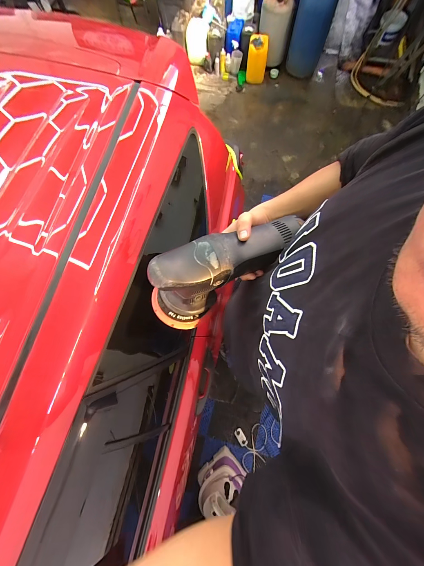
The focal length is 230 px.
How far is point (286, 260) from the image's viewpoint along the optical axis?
1.081 ft

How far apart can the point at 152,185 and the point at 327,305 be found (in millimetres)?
1904

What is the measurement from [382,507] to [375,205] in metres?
0.24

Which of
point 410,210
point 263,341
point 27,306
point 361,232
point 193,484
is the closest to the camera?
point 410,210

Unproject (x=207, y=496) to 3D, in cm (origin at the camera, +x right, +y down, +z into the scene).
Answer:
(-3.0, 135.6, 145.2)

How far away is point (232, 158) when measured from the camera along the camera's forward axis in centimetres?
119.2

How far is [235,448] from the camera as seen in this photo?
1875mm

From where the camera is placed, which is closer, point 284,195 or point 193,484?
point 284,195

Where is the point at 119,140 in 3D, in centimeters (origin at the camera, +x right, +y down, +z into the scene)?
(-90.7, -139.1, 224.0)

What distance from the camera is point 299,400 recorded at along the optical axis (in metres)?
0.23

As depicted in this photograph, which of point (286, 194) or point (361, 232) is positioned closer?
point (361, 232)

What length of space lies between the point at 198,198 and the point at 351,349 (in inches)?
111.37

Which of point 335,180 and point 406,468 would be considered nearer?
point 406,468

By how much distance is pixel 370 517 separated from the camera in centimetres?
16.1

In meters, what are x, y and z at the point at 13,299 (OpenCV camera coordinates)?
(-1.768, 0.147, 2.037)

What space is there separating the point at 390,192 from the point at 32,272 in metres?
2.60

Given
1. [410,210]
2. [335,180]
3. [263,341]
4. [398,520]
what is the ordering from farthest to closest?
[335,180], [263,341], [410,210], [398,520]

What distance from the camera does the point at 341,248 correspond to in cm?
23.4

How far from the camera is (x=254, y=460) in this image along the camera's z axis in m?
1.80

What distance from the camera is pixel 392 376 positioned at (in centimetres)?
16.3

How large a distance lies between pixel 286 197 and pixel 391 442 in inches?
15.73

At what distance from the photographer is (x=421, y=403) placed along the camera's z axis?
0.15 metres

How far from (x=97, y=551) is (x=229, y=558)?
166.8 cm
